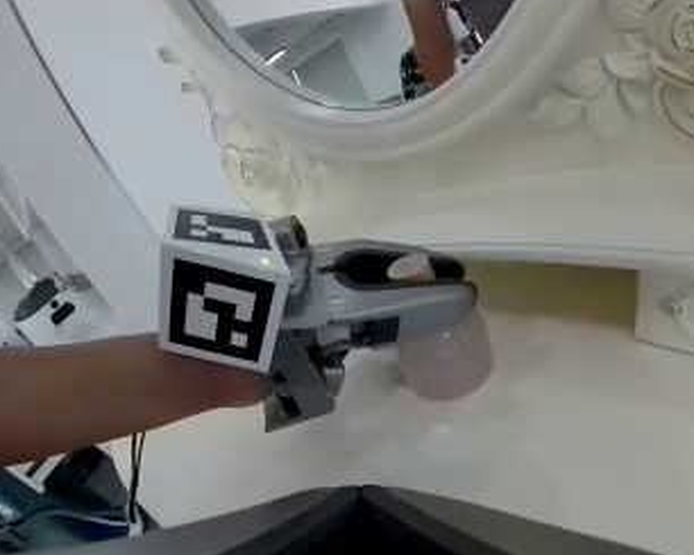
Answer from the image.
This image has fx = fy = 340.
Find the distance between the container at (447, 352) and the camera. Use meters. Tell me briefly. Answer: Approximately 0.239 m.
From the camera, how far is point (377, 7), in meters? Tell me briefly. Answer: Estimated at 3.784 m.
distance camera point (293, 180)
Use meters. Answer in a sentence. Answer: The depth is 0.486 m.
Which object, point (543, 293) or point (597, 424), has more distance to the camera? Answer in a sentence. Answer: Point (543, 293) is more distant.
